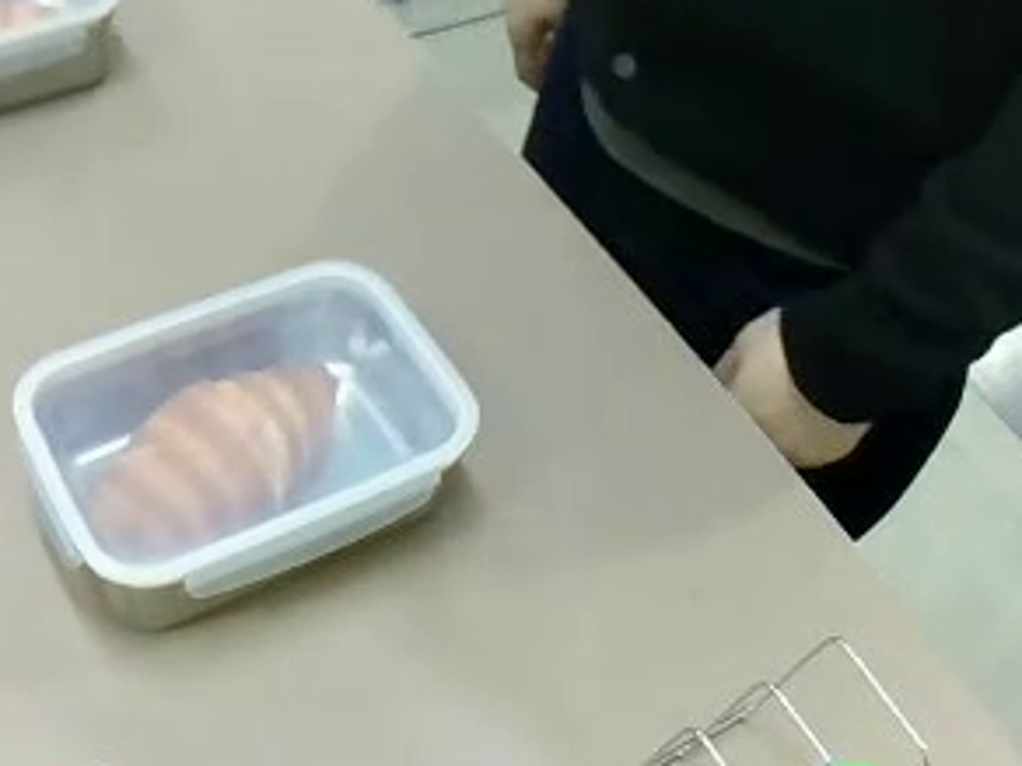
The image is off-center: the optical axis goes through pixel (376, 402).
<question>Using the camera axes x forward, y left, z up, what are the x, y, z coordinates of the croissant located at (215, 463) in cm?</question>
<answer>[55.8, 7.0, -2.5]</answer>
